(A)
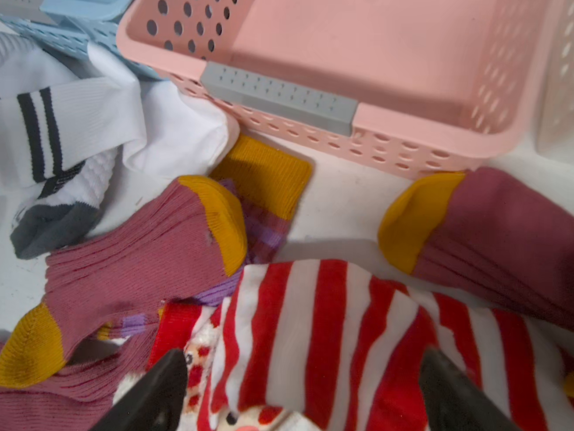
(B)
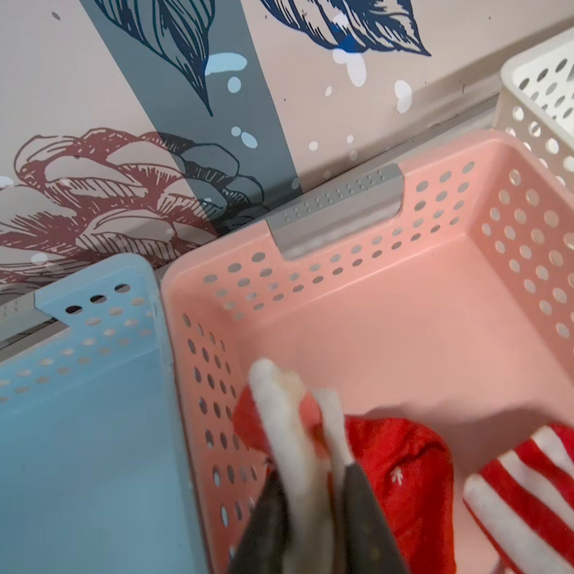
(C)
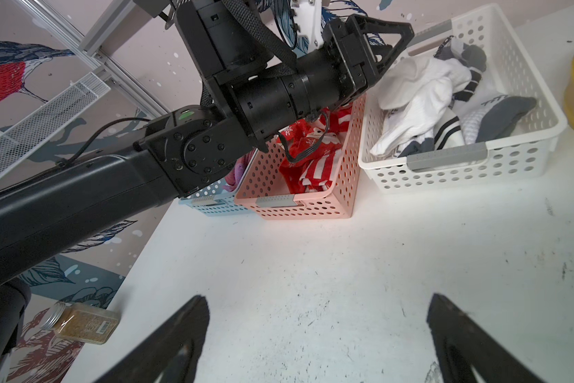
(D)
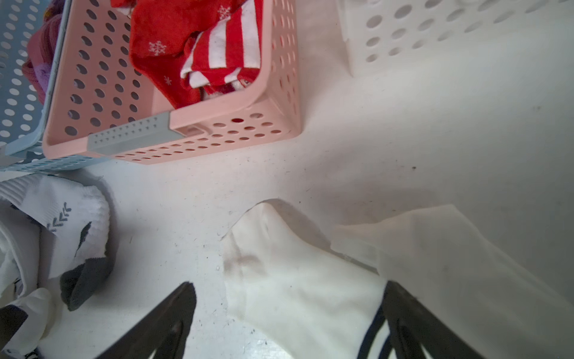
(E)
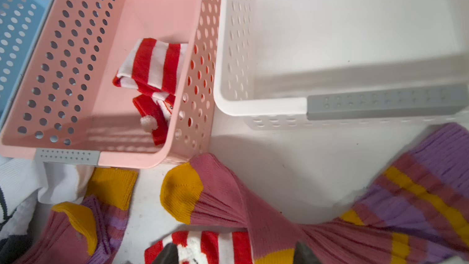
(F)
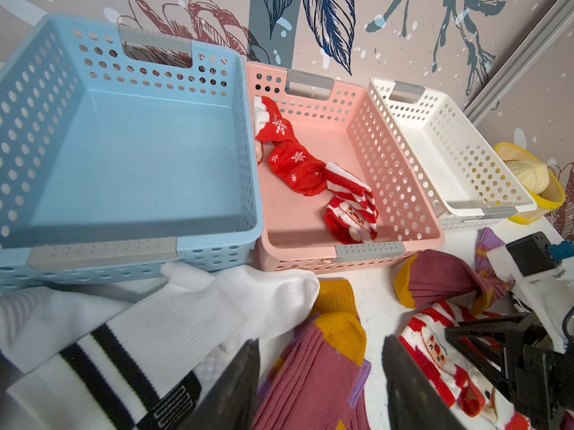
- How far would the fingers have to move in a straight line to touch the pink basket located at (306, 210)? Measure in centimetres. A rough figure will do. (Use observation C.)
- The fingertips are 29 centimeters from the pink basket located at (306, 210).
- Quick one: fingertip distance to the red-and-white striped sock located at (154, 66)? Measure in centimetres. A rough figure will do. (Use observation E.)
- 20 centimeters away.
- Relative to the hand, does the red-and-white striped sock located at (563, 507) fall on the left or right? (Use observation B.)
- Pretty sure it's right.
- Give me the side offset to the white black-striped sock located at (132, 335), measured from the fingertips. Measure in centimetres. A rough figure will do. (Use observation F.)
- Should be 15 centimeters left.
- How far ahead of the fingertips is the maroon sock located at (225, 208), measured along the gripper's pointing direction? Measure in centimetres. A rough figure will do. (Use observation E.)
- I'd say 9 centimeters.
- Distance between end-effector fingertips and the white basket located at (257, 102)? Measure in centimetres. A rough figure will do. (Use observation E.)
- Around 9 centimeters to the white basket located at (257, 102).
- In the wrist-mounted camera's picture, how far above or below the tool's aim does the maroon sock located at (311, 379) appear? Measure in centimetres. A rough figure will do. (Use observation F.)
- Target offset 13 centimeters down.
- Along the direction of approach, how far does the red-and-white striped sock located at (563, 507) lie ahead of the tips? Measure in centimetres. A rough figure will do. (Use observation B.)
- About 4 centimeters along the axis.
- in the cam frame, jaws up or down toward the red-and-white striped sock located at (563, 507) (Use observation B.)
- Direction: down.
